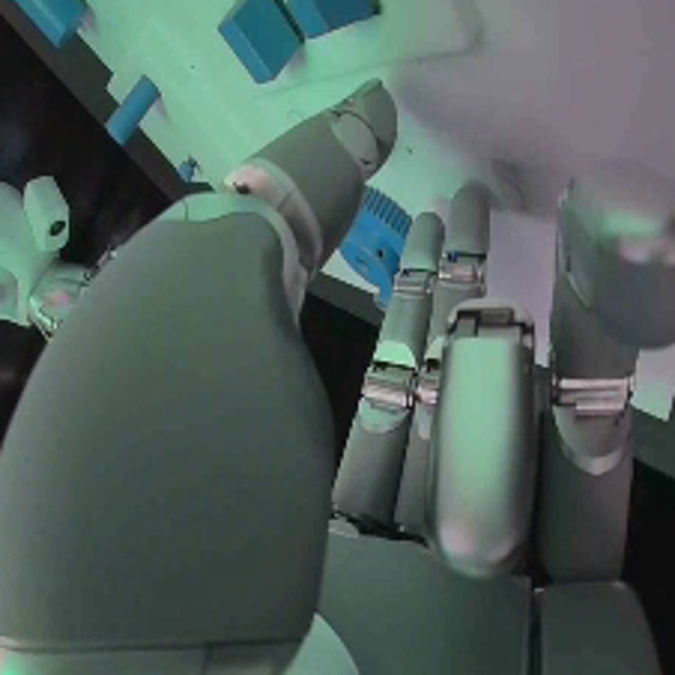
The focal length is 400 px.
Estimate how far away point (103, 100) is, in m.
0.436
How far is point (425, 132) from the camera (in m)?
0.131
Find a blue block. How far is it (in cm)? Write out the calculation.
Location: (261, 28)
Endpoints: (239, 2), (284, 65)
Size in the image = sqrt((284 - 239)^2 + (65 - 2)^2) = 77 px
Actual size ≈ 2.1 cm
Depth = focal length * actual size / size in the image = 400 * 2.1 / 77 = 10.9 cm
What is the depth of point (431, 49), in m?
0.097
